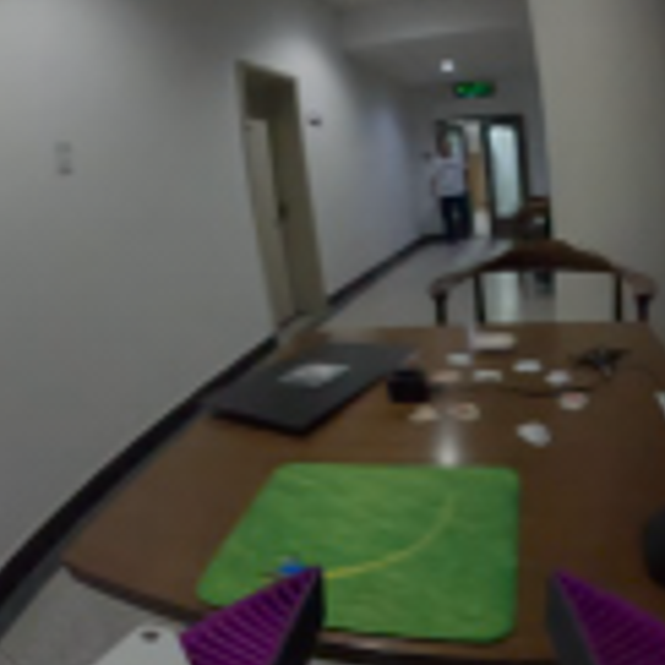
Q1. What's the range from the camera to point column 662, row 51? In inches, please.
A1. Approx. 43.2 in

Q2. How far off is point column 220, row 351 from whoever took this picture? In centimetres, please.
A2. Approx. 279.5 cm

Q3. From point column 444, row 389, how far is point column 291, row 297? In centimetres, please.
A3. Approx. 352.6 cm

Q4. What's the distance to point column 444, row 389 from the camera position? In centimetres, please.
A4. Approx. 63.1 cm

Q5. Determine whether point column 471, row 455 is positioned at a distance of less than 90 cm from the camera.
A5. Yes

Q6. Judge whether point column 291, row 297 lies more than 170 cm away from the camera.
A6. Yes

